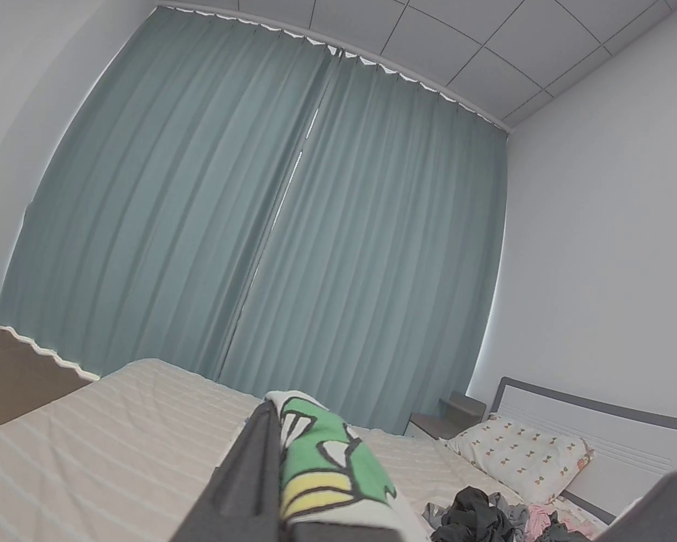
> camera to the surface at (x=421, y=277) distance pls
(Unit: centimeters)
187.2 cm
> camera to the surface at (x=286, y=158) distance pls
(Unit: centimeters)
168.5 cm
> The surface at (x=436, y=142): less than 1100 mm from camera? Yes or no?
No
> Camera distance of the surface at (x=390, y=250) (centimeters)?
182.7 cm
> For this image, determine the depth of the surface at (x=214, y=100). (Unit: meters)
1.587 m
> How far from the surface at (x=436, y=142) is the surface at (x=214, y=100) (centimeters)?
166.0 cm
